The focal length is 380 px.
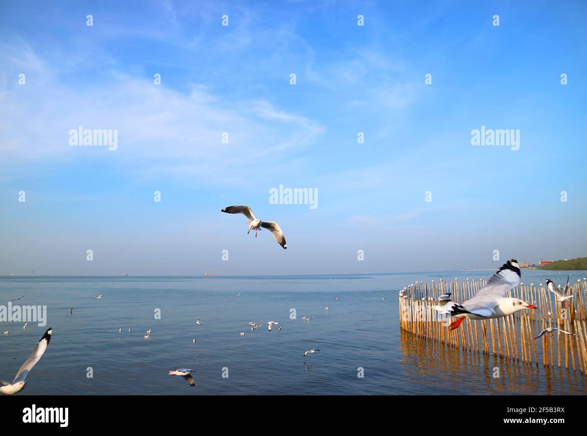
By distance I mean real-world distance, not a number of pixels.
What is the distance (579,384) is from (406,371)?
729 cm

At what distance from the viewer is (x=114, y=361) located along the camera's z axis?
22219 millimetres

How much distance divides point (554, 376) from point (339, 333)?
16.7 metres

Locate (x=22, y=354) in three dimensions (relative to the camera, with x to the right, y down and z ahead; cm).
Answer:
(-1710, 865, 2369)

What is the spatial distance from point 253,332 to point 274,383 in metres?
14.4

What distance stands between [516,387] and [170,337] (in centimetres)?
2404

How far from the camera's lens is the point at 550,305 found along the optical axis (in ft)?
86.8

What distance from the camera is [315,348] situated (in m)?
26.2

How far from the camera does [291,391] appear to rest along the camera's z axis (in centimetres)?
1669

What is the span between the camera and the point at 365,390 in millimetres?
16781

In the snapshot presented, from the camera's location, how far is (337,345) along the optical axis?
26609mm

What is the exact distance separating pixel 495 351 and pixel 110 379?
2088 centimetres

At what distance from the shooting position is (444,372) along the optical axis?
62.6ft

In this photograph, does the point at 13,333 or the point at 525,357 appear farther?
the point at 13,333

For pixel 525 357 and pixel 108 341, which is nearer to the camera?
pixel 525 357

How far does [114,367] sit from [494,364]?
20.6m

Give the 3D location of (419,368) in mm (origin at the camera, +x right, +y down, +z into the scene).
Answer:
(6761, 8043, 20094)

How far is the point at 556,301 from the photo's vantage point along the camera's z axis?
69.1 ft

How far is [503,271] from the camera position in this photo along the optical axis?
27.1ft

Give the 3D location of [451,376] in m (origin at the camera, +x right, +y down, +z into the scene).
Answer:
(7.70, 7.74, 18.30)
